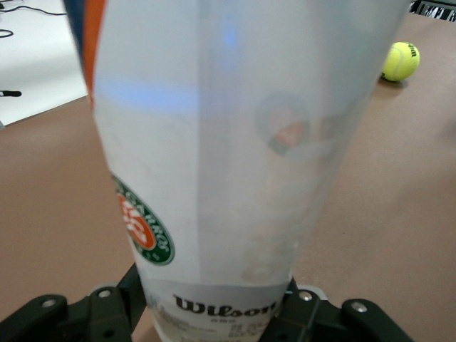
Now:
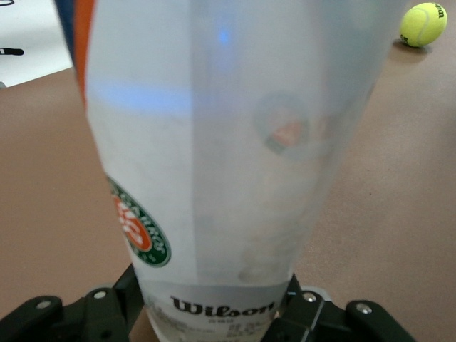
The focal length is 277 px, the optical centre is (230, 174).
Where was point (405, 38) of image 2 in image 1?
[383, 73]
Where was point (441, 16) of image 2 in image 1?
[414, 55]
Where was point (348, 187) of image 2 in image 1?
[323, 226]
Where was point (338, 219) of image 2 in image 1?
[313, 258]
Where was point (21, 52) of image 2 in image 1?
[19, 93]
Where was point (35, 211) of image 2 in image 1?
[29, 254]
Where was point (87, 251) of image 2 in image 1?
[77, 294]
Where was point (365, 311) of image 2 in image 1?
on the gripper
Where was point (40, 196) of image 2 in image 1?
[34, 238]
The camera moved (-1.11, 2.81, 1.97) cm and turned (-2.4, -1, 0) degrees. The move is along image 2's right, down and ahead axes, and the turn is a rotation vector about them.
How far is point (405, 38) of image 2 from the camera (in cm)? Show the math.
In image 1: (383, 73)
Lens distortion: small
With the camera's turn undone = (383, 73) rotated by (2.4, 1, 0) degrees = (392, 59)
Parallax in y = 59 − 38 = 21 px
Pixels from centre = 59 − 174 = -115 px
Depth = (focal length × move down − pixels from centre × move ahead) / parallax = (277 × 2.81 − (-115) × 1.97) / 21 = (778.37 − (-226.55)) / 21 = 1004.92 / 21 = 47.9 cm
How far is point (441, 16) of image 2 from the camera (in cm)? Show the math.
In image 1: (414, 55)
Lens distortion: small
With the camera's turn undone = (414, 55) rotated by (2.4, 1, 0) degrees = (425, 39)
Parallax in y = 39 − 16 = 23 px
Pixels from centre = 39 − 174 = -135 px
Depth = (focal length × move down − pixels from centre × move ahead) / parallax = (277 × 2.81 − (-135) × 1.97) / 23 = (778.37 − (-265.95)) / 23 = 1044.32 / 23 = 45.4 cm
